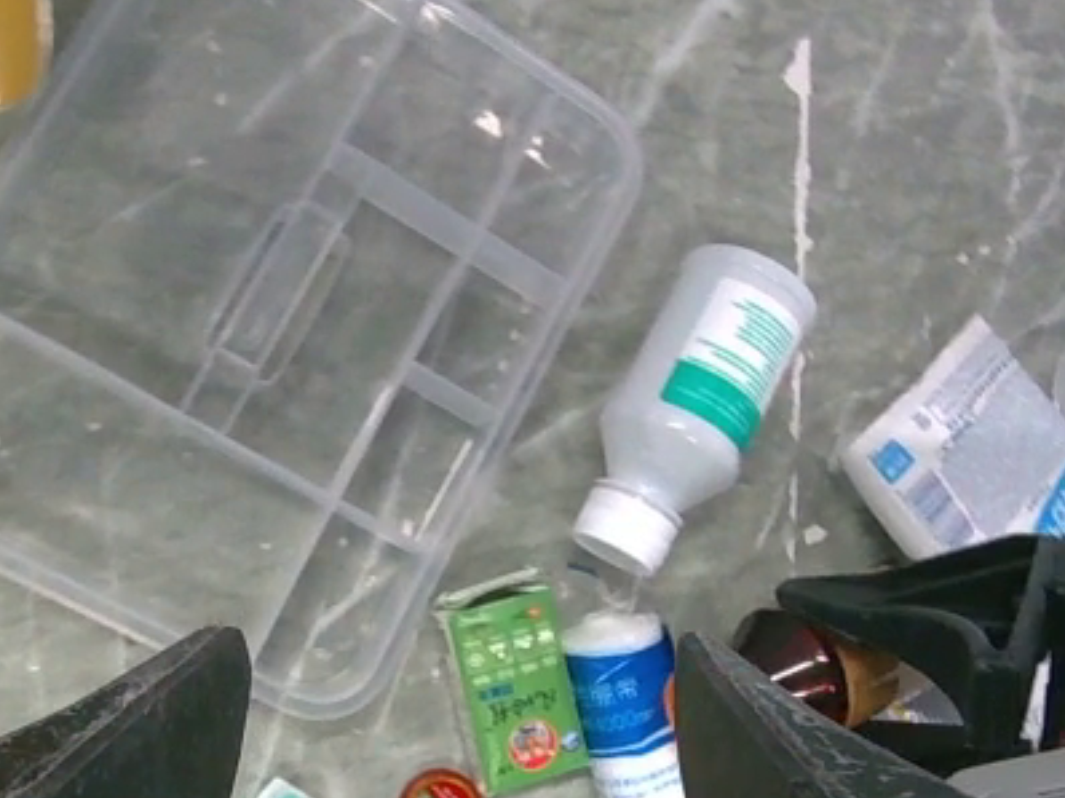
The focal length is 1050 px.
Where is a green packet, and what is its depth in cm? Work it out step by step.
Position in the image: (499, 622)
Edges: (489, 582), (542, 781)
Size in pixels = √((542 - 489)² + (781 - 582)²) = 206 px
Real size ≈ 6.2 cm
Distance from the camera = focal length · real size / size in pixels = 1050 · 6.2 / 206 = 31.6 cm
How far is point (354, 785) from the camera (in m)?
0.32
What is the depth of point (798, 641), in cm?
31.3
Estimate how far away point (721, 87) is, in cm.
36.0
